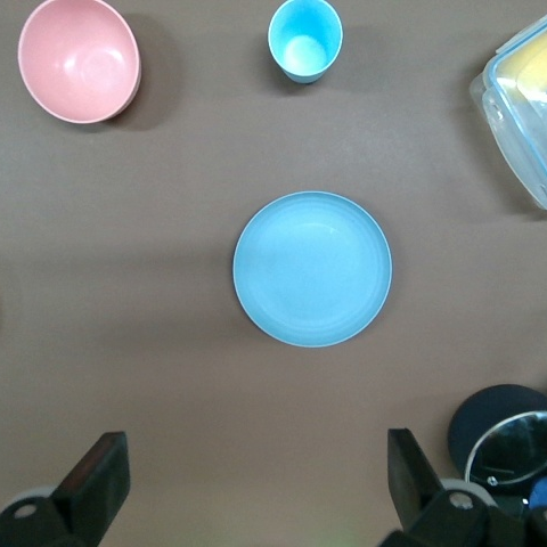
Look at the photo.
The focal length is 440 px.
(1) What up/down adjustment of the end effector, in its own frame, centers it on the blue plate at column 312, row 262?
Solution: up: 2.9 cm
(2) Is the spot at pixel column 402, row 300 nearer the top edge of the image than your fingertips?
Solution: yes
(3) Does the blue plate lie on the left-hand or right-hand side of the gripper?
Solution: right
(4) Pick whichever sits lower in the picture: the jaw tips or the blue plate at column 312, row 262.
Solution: the jaw tips
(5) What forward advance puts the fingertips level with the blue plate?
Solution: 40.9 cm
